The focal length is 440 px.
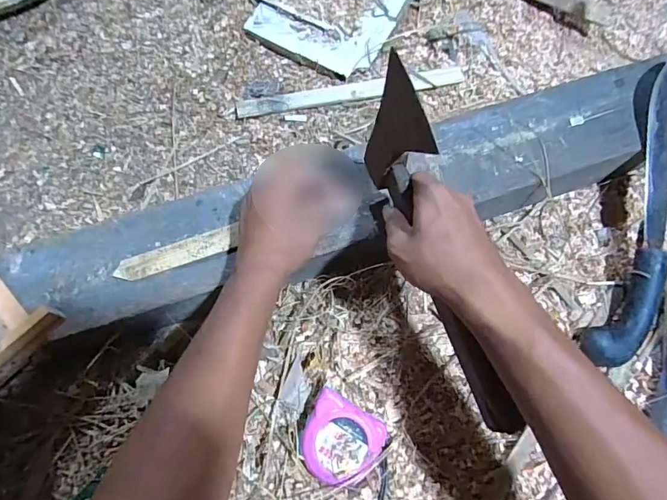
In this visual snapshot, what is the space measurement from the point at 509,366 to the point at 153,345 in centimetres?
36.8

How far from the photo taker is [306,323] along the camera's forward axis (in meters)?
0.477

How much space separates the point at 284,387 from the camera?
458 millimetres

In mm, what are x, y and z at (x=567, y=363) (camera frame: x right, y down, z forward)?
(146, 71, 272)

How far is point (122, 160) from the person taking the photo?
22.12 inches

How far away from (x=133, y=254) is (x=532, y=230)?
45.1 centimetres

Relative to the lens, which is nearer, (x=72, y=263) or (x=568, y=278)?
(x=72, y=263)

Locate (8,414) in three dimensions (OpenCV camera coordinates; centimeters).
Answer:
(-31.1, 15.8, 42.7)

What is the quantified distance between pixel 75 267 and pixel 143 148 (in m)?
0.194

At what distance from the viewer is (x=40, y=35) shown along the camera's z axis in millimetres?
609

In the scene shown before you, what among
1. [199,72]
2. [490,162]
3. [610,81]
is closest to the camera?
[490,162]

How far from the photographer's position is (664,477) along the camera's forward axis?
0.238 m

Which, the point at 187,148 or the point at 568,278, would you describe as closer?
the point at 568,278

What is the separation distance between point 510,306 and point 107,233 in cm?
39.0

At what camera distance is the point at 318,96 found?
584mm

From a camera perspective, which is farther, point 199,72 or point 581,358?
point 199,72

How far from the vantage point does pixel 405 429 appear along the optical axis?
0.457 meters

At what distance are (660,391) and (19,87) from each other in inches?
33.04

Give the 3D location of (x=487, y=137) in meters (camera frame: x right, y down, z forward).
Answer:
(0.174, -0.127, 0.496)

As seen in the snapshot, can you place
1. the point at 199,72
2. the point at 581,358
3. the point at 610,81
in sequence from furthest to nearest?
1. the point at 199,72
2. the point at 610,81
3. the point at 581,358

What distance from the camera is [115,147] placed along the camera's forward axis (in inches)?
22.14

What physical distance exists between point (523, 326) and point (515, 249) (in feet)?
0.852

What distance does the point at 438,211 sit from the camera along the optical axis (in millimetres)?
328
